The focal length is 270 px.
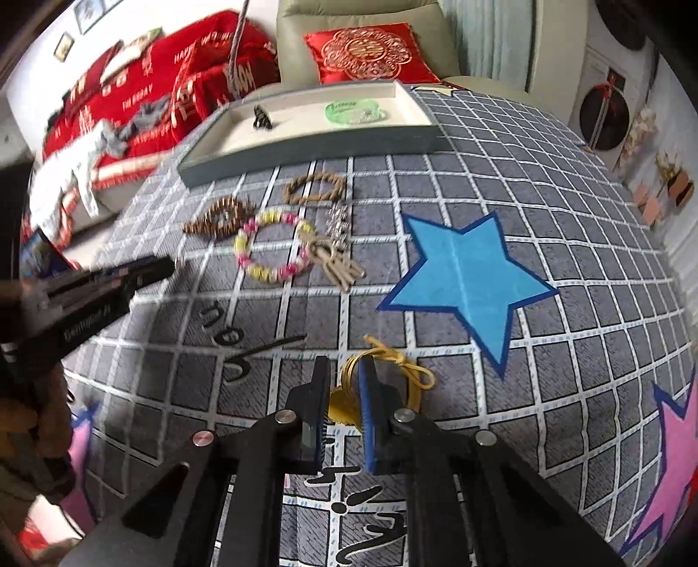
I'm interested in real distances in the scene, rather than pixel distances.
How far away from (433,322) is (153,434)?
0.624 feet

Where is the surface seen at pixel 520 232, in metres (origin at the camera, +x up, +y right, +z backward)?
(0.052, 0.143, -0.175)

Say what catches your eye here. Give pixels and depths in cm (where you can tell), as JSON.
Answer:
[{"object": "blue star", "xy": [467, 270], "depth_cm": 16.3}, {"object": "yellow hair tie", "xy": [408, 375]}]

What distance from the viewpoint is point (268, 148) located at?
0.237 meters

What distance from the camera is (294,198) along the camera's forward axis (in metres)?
0.214

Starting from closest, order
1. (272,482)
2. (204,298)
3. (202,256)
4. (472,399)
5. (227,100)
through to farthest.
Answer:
(272,482) → (472,399) → (204,298) → (202,256) → (227,100)

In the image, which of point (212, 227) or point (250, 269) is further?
point (212, 227)

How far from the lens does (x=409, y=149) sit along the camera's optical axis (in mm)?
243

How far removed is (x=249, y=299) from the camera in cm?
16.8

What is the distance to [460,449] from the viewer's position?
62mm

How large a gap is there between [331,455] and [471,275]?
136 mm

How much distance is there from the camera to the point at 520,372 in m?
0.124

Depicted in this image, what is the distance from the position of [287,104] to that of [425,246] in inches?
14.40

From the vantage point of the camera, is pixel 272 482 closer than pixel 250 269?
Yes

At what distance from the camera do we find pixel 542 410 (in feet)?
0.361

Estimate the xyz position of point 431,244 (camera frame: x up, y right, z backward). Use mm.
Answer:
(37, 62, -176)

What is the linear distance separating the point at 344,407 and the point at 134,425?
149 millimetres

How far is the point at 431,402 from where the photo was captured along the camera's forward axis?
124mm
